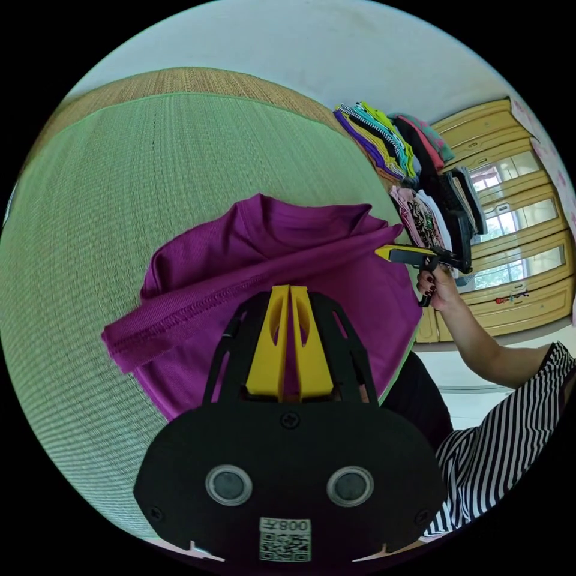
Say whether the spot at pixel (166, 360) sits closer to the lens than the spot at pixel (209, 266) does. -> Yes
Estimate, in the real 3D scene, the distance from the spot at pixel (289, 177) to the spot at pixel (215, 323). In millimetres, please. Roughly is fine. Just the number. -> 219
The spot at pixel (192, 273) to the spot at pixel (185, 205), how far in millimetres? Roughly is fine. Just the number. -> 72
